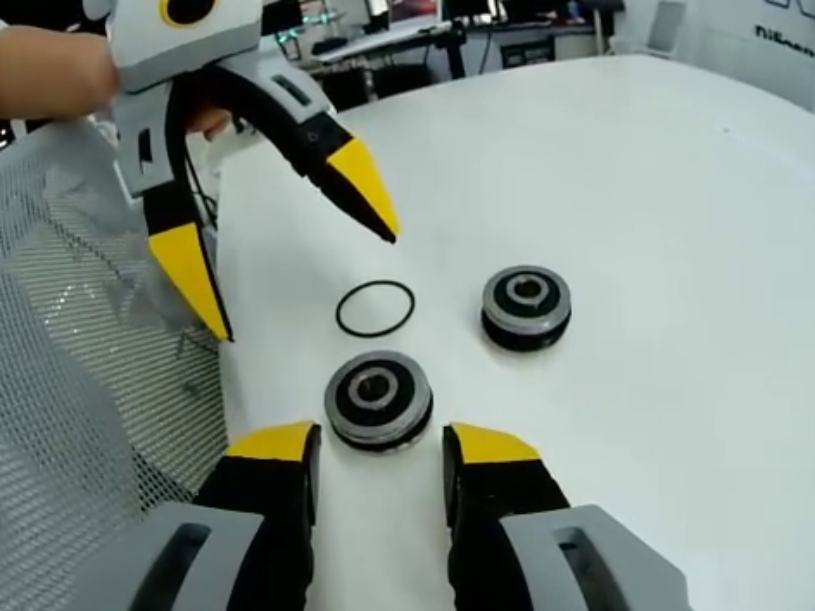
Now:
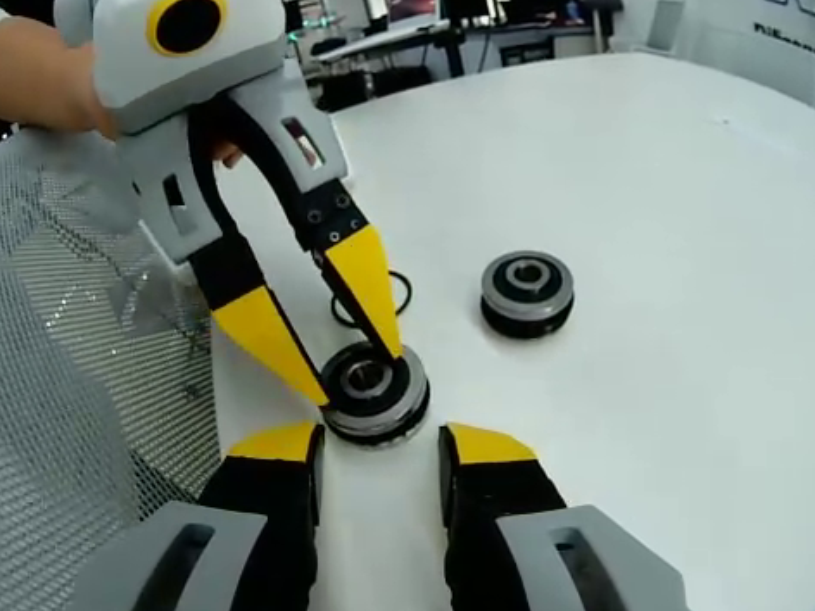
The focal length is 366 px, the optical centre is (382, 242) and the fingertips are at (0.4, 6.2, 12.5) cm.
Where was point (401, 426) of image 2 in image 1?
[406, 434]
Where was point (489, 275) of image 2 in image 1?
[490, 289]
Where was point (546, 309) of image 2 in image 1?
[544, 324]
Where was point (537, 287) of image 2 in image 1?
[536, 302]
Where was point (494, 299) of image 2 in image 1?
[495, 313]
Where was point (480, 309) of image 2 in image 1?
[481, 323]
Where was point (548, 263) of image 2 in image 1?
[546, 278]
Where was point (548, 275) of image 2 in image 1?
[546, 290]
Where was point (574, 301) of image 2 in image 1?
[571, 315]
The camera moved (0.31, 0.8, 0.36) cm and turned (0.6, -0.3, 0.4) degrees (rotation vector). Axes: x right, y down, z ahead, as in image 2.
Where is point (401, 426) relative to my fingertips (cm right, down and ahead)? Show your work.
Match in image 1: (406, 434)
Lens distortion: too large to triangulate
Depth by eye: about 11.6 cm
Right of the camera: about 0.7 cm
Down from the camera: about 6.4 cm
Offset = (right, down, depth) - fingertips = (0.7, 6.4, 11.6) - (0.4, 6.2, 12.5) = (0.3, 0.2, -0.9) cm
Would closing now pinch that exact spot? yes
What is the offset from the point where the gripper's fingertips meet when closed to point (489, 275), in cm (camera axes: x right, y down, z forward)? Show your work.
Match in image 1: (490, 289)
Lens distortion: small
Corrected for the turn = (490, 289) rotated by (-0.6, 0.3, -0.4) degrees = (493, 292)
Shift in y = 292 - 275 = 17 px
Pixels from centre = 292 - 242 = 50 px
Depth = (focal length * move down - pixels from centre * move ahead) / shift = (366 * 0.8 - 50 * 0.36) / 17 = (292.8 - 18) / 17 = 274.8 / 17 = 16.2 cm
Right of the camera: about 4.9 cm
Down from the camera: about 1.5 cm
Offset = (right, down, depth) - fingertips = (4.9, 1.5, 16.2) - (0.4, 6.2, 12.5) = (4.5, -4.7, 3.7) cm
Would closing now pinch that exact spot? no
